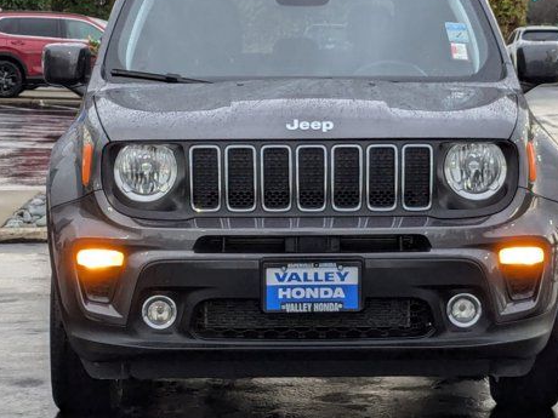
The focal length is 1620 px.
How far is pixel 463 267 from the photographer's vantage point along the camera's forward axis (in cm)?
557

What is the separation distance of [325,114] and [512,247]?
816 millimetres

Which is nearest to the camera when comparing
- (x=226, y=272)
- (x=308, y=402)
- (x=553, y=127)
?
(x=226, y=272)

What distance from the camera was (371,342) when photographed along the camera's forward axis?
564cm

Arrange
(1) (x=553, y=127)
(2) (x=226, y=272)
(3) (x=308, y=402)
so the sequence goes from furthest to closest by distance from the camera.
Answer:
(1) (x=553, y=127), (3) (x=308, y=402), (2) (x=226, y=272)

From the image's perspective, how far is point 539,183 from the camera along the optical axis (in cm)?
585

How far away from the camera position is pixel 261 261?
18.2 ft

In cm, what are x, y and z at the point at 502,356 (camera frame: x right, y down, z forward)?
(79, 52, 572)

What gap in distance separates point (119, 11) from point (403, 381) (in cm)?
202

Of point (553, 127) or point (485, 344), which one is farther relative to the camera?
point (553, 127)

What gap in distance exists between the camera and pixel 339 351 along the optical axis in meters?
5.65

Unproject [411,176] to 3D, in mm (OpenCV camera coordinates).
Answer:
(470, -116, 5723)

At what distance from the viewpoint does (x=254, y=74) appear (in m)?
6.69

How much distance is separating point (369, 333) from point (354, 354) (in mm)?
88

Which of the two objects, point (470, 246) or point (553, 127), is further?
point (553, 127)

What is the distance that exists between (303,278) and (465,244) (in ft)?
1.88

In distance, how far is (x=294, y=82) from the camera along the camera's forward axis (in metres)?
6.37

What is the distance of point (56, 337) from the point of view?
6135 mm

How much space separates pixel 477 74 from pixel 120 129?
1.69 m

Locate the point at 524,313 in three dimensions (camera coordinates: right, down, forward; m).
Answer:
(0.87, 0.37, 5.70)

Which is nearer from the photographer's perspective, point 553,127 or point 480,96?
point 480,96

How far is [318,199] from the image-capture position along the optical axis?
570 cm

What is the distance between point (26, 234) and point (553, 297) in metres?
6.63
